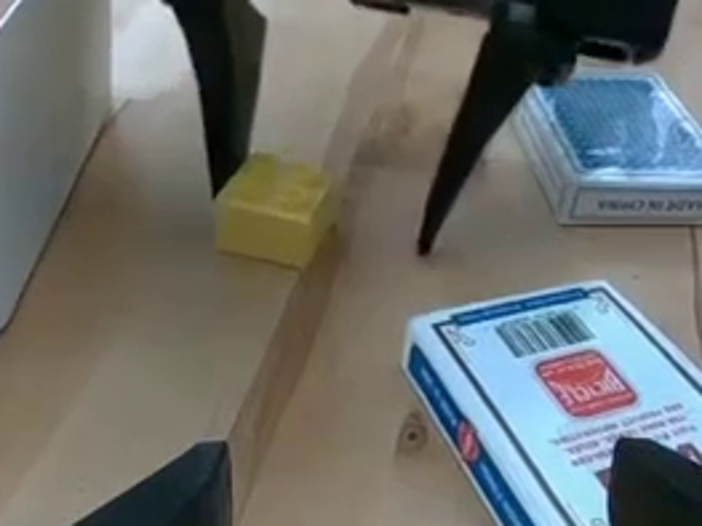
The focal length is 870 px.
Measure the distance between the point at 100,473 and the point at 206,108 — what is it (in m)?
0.131

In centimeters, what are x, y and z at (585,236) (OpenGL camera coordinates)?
(8.4, 0.9, -31.3)

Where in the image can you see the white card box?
(607, 441)

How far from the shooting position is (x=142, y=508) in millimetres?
83

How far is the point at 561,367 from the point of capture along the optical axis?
0.753 ft

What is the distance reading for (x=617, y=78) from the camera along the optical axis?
370mm

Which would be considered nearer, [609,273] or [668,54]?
[609,273]

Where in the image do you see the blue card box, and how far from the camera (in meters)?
(628, 150), 0.325 meters

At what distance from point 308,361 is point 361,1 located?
5.19 inches

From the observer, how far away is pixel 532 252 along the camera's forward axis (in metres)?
0.303

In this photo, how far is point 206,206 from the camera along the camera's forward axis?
1.022 ft

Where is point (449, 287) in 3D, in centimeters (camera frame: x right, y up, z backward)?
(3.2, -0.8, -28.5)

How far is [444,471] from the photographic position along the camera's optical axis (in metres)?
0.224

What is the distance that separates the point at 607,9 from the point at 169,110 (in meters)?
0.187

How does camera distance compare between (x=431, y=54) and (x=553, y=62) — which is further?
(x=431, y=54)

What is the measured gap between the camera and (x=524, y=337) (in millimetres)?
238

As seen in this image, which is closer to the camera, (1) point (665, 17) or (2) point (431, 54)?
(1) point (665, 17)

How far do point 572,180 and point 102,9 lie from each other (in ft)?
0.609

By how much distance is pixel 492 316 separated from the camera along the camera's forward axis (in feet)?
0.801
